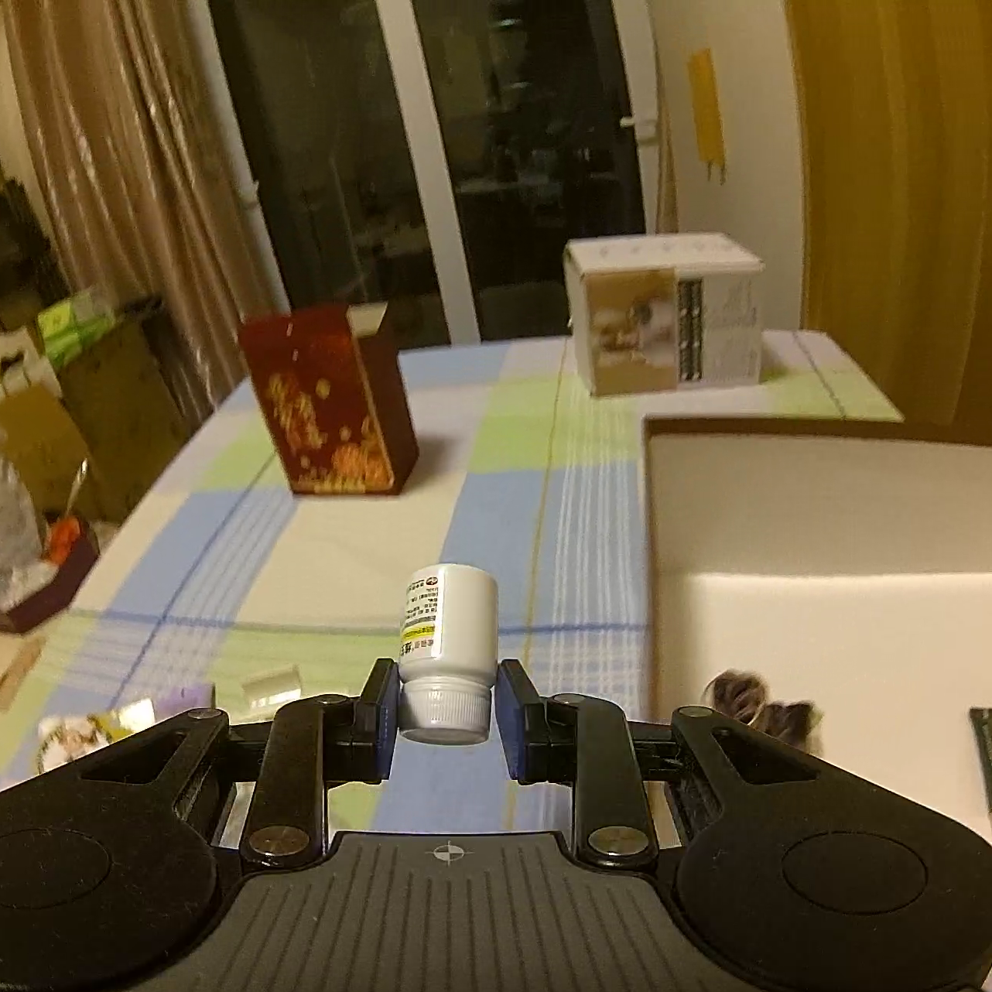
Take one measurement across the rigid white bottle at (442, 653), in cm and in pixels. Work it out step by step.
Physical size ≈ 2.4 cm
Edge pixels: (400, 648), (498, 660)
Size in the image = √((498 − 400)² + (660 − 648)²) = 99 px
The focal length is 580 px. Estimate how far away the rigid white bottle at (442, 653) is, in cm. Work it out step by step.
Distance = focal length × physical size / size in the image = 580 × 2.4 / 99 = 14.1 cm
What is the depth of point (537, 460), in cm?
50.3
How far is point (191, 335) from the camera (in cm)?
151.4
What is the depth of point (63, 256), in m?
1.550
